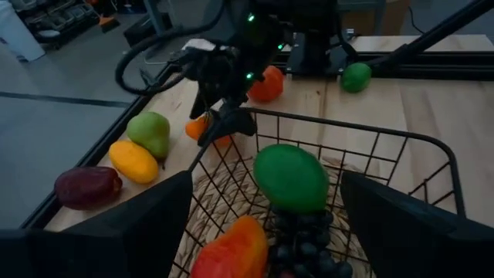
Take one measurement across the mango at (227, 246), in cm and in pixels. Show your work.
Real size: about 6.7 cm
Opposite edges: (204, 246), (268, 246)
Apparent size = 268 - 204 = 64 px
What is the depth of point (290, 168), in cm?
24.8
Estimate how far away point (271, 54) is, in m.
0.345
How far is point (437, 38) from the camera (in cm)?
43.5
